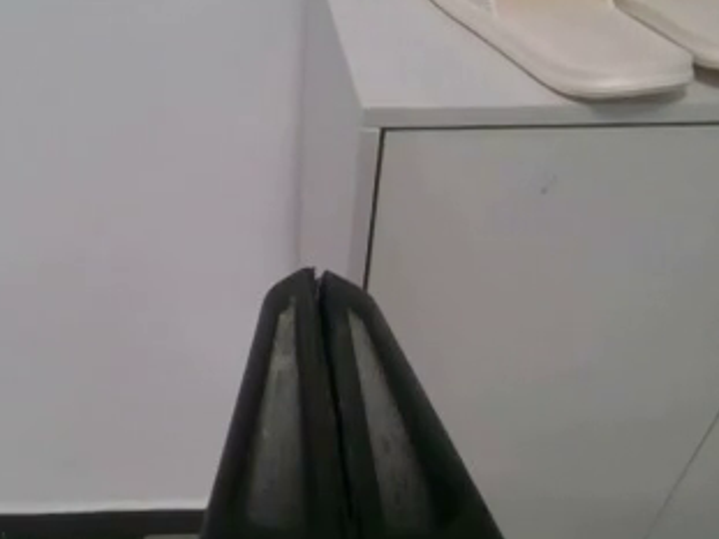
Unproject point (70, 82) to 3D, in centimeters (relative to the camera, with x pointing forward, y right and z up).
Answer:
(63.6, -25.1, 16.3)

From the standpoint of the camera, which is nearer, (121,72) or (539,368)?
(539,368)

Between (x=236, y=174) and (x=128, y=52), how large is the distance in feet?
0.47

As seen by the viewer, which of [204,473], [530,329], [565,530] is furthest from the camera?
[204,473]

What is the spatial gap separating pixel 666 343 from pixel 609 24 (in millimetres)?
200

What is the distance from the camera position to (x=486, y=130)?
38.5cm

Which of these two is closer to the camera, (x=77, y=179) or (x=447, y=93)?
(x=447, y=93)

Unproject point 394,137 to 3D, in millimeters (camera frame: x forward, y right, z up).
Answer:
(376, 15, 63)

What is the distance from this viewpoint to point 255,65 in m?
0.65

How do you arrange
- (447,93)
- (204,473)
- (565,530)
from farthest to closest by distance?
(204,473) → (565,530) → (447,93)

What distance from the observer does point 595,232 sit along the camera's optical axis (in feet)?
1.43

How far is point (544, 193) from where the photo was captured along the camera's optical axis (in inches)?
16.26

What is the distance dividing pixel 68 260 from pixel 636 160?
0.54 m

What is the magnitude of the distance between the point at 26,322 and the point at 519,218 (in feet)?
1.85

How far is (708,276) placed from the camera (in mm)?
468

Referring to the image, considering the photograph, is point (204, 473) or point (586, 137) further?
point (204, 473)

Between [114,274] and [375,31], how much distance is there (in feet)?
1.41

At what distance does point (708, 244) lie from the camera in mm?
454

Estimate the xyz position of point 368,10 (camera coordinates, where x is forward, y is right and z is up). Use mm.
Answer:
(461, 3, 152)

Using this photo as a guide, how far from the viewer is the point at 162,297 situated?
30.34 inches

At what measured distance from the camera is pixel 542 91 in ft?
1.28

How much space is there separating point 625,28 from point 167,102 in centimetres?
39.3

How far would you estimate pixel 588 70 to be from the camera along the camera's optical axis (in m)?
0.38
